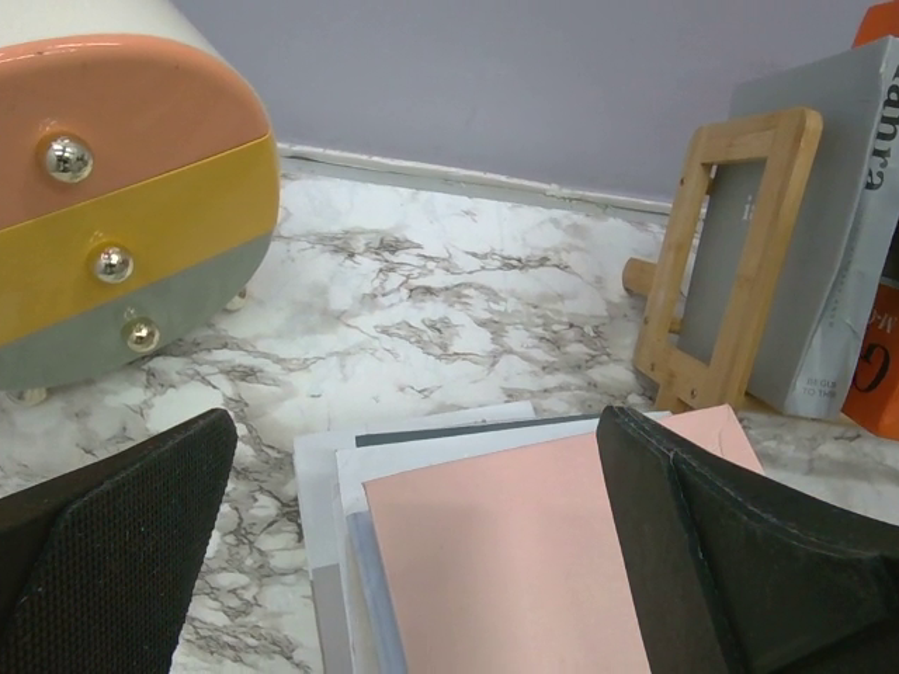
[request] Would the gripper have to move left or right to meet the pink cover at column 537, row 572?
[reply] Right
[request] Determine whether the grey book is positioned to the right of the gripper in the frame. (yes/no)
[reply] Yes
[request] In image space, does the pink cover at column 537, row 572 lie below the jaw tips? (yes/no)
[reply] Yes
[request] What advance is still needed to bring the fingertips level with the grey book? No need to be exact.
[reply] 10 inches
